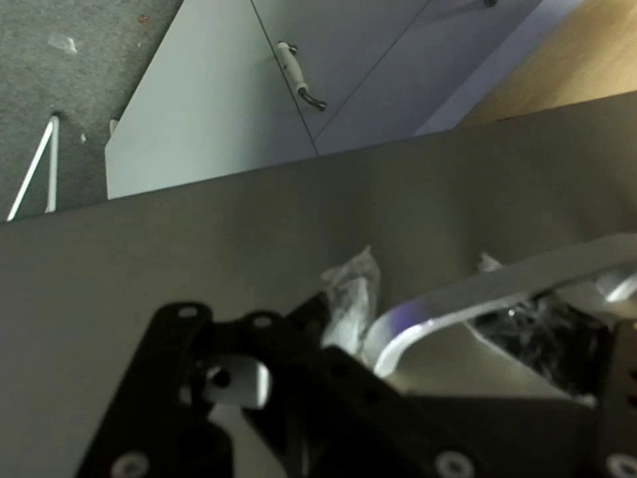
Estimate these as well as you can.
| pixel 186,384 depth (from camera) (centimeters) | 9.6 |
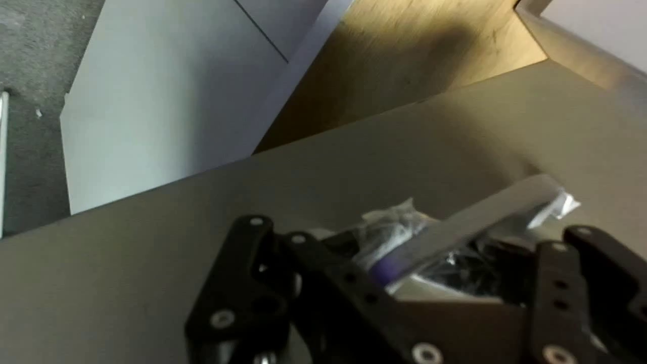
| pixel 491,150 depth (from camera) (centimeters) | 20.8 |
